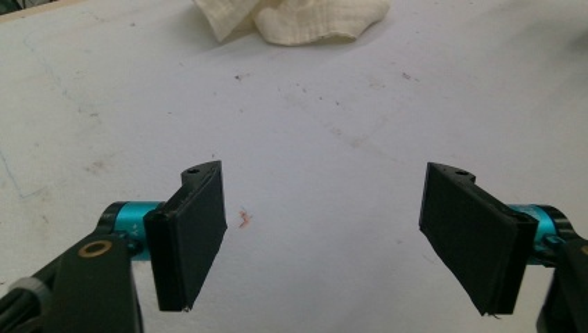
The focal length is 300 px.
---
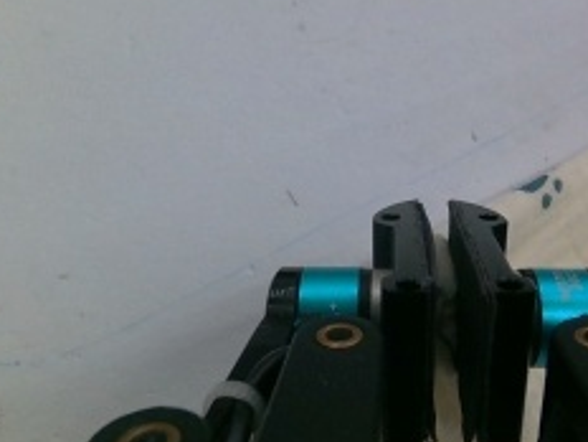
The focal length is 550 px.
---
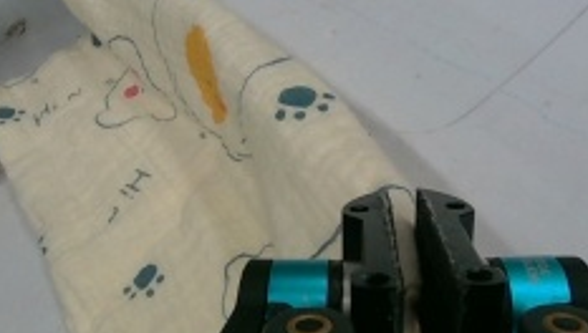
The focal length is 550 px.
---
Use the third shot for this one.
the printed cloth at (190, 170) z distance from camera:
23 centimetres.
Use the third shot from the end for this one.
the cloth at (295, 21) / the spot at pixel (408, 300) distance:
26 centimetres.
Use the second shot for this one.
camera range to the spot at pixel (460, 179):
16 centimetres.
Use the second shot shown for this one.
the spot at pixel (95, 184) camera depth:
15 centimetres.
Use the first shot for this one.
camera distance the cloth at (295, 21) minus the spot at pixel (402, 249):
13 centimetres.
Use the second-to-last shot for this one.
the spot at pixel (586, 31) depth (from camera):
21 centimetres.
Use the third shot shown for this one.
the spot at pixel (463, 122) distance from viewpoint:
19 centimetres.
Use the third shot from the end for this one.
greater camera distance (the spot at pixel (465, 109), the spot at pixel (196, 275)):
The spot at pixel (465, 109).
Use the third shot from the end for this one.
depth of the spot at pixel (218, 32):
27 centimetres.
